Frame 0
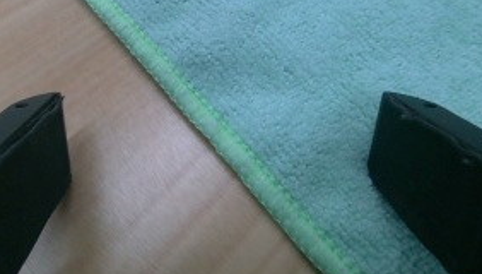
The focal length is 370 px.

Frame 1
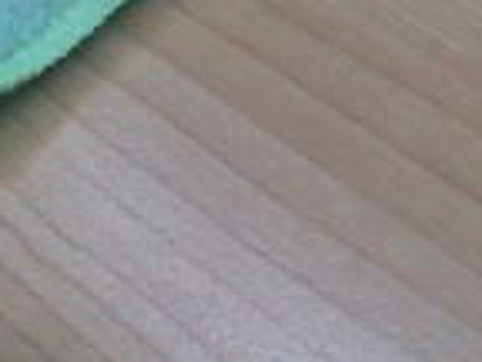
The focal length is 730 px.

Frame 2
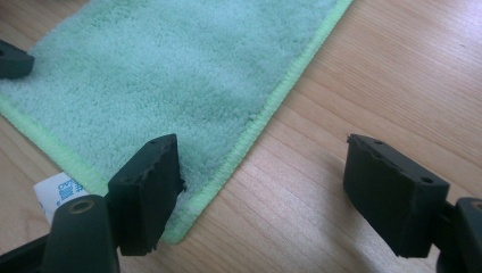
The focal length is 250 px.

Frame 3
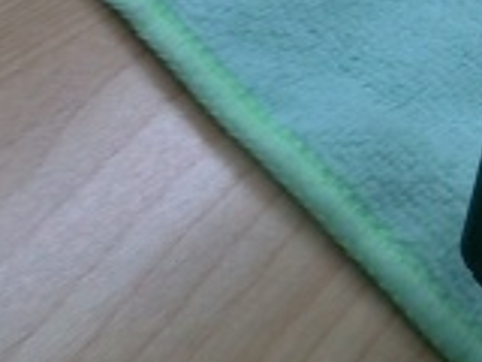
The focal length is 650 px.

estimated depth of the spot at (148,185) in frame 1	11.4 cm
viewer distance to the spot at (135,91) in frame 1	12.4 cm
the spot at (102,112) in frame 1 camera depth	12.2 cm
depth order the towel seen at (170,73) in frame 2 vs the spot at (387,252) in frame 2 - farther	the towel seen at (170,73) in frame 2
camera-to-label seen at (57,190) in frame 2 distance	10.4 cm
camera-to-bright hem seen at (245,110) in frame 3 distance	12.5 cm
